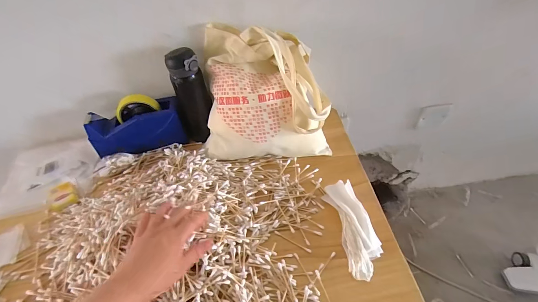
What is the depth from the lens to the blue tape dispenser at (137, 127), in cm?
60.9
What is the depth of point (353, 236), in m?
0.46
